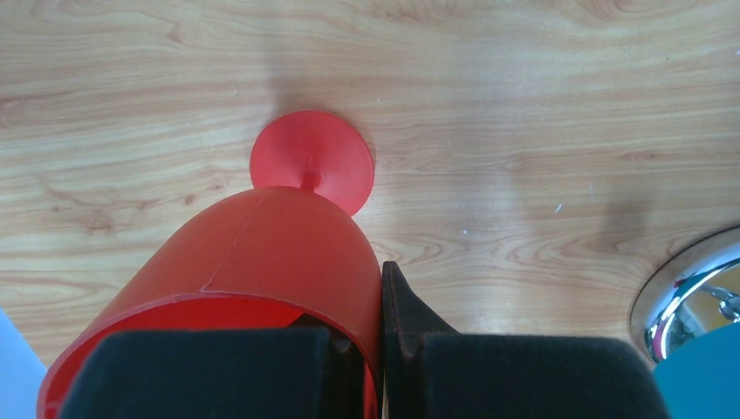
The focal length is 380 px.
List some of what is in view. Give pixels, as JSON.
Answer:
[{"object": "red wine glass", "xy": [270, 253]}]

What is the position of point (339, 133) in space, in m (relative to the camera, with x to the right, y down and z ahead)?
(-0.022, -0.047, 0.220)

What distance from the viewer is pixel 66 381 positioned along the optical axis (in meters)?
0.078

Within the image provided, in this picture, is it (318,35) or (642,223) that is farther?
(642,223)

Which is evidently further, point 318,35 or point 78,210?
point 78,210

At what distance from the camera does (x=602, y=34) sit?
20.1 cm

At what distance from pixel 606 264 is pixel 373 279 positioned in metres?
0.243

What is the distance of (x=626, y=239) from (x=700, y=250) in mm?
52

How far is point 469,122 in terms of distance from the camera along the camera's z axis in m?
0.224

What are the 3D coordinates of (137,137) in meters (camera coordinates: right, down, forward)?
(-0.145, -0.046, 0.226)

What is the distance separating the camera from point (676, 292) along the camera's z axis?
0.885ft

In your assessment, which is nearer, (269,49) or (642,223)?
(269,49)

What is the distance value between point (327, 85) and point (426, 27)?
62mm

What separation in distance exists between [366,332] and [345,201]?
0.541 ft

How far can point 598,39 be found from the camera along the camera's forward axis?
0.663 feet

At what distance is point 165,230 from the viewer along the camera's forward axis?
258mm

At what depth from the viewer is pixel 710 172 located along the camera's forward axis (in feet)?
0.791

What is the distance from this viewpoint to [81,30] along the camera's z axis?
0.197 metres
